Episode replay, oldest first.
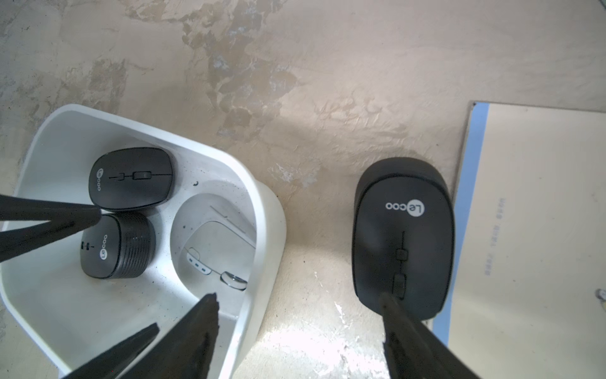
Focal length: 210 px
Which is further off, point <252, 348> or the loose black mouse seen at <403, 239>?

point <252, 348>

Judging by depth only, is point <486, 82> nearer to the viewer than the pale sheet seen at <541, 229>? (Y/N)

N

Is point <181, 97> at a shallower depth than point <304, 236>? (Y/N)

N

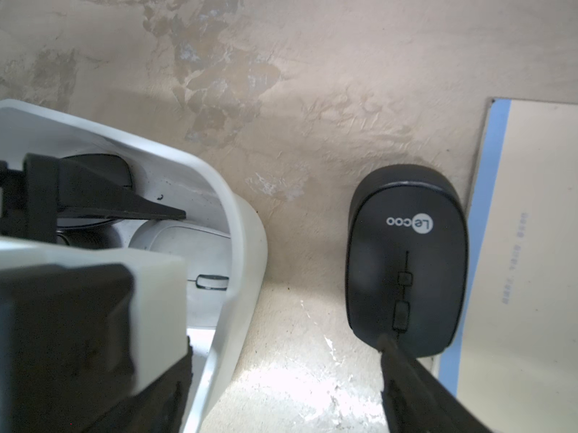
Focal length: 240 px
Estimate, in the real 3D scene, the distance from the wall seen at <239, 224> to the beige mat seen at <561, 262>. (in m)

approx. 0.163 meters

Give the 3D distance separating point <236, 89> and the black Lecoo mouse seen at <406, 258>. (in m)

approx. 0.169 meters

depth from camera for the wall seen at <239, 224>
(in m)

approx. 0.110 meters

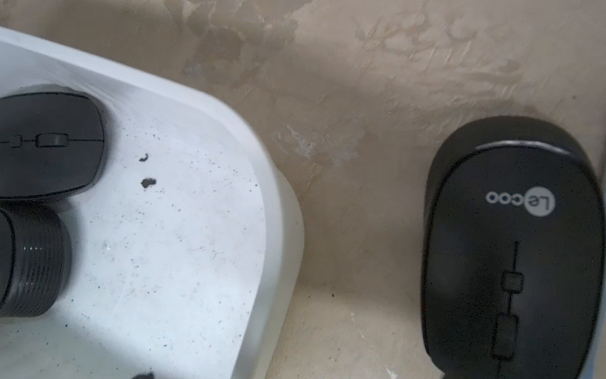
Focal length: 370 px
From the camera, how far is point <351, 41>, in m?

approx. 0.186 meters

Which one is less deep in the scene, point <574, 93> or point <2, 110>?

point <574, 93>

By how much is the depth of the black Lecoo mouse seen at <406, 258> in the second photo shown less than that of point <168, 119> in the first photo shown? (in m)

0.115 meters

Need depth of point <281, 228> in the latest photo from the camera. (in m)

approx. 0.116 meters

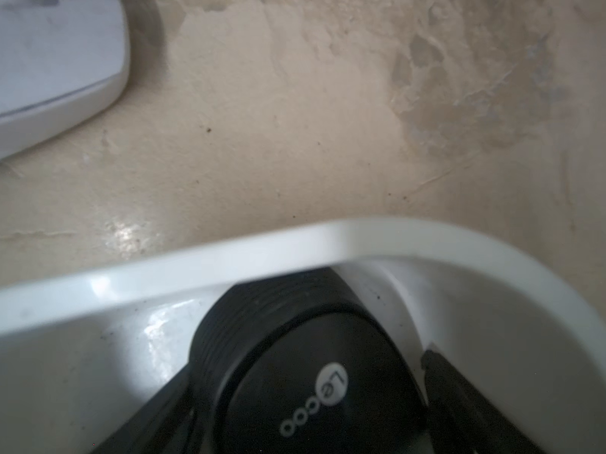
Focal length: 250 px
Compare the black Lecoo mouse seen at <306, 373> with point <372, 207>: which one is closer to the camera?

the black Lecoo mouse seen at <306, 373>

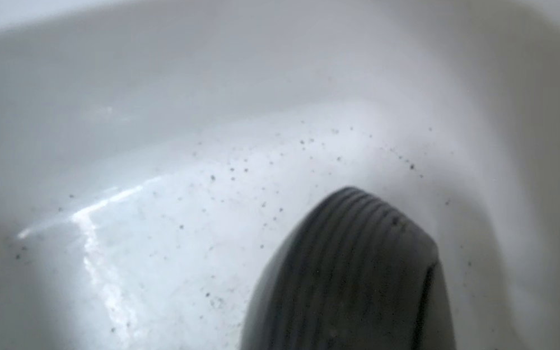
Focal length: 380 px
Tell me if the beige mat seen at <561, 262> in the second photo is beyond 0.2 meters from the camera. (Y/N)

N

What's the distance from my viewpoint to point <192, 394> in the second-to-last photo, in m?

approx. 0.081 meters

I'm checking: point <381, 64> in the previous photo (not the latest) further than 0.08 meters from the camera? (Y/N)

Y

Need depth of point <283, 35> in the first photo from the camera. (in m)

approx. 0.205 meters

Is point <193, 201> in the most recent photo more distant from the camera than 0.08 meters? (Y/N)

Y

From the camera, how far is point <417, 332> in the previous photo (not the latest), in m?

approx. 0.108 meters

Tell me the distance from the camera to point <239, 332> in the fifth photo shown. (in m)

approx. 0.114 meters

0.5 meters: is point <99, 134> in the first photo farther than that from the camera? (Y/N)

N

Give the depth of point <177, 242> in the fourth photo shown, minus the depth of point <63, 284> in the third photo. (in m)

-0.114 meters

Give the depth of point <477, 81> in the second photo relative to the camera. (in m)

approx. 0.148 meters

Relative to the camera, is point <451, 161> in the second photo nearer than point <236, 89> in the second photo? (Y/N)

Y

